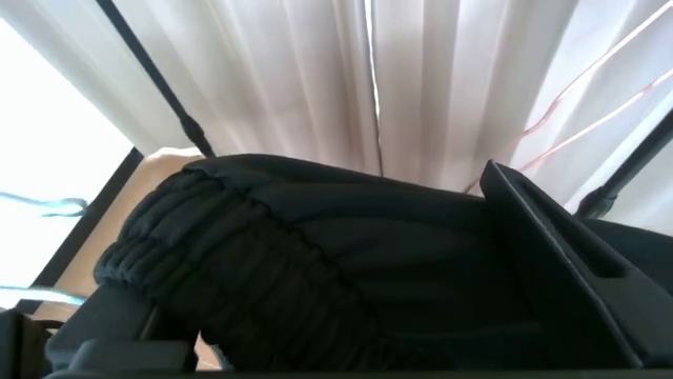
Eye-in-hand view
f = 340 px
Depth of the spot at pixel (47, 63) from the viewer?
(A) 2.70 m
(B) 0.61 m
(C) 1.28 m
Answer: C
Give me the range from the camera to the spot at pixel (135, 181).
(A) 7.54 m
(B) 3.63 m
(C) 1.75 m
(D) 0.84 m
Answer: C
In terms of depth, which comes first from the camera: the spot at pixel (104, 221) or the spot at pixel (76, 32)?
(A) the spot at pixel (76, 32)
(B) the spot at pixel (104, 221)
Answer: A
